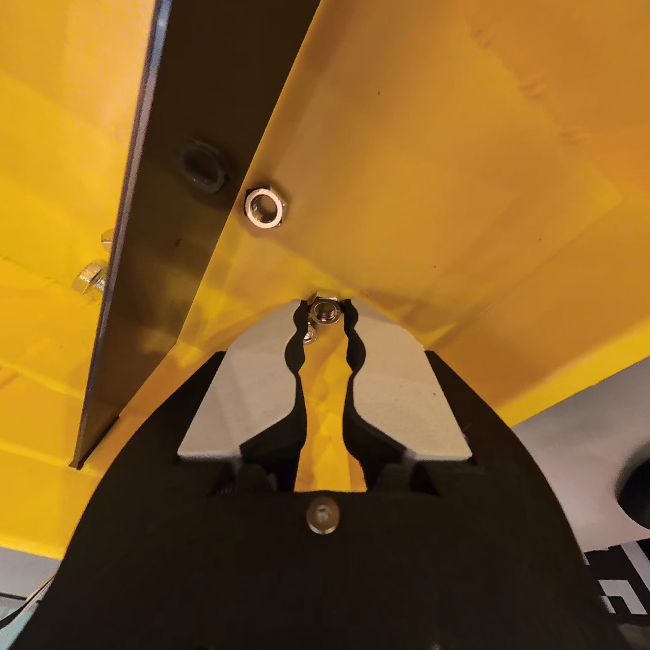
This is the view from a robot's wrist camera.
Looking through the camera, the loose nut at (x=264, y=210) is about 11.7 cm away.
Measured from the camera, the farther of pixel (x=213, y=481) and pixel (x=639, y=194) is pixel (x=639, y=194).
In this photo, of pixel (x=364, y=363) and pixel (x=336, y=347), the one closer to the camera is pixel (x=364, y=363).
Seen from the camera, pixel (x=468, y=63) lies at a depth of 8.9 cm.
Pixel (x=17, y=104) is at a depth of 10.4 cm.
In this image, the depth of pixel (x=37, y=514) is roughly 9.6 cm.
The Euclidean distance from pixel (x=468, y=63) to pixel (x=213, y=481) measures 14.1 cm.
Taking depth into account, pixel (x=364, y=363) and the loose nut at (x=264, y=210) are 7.8 cm apart.
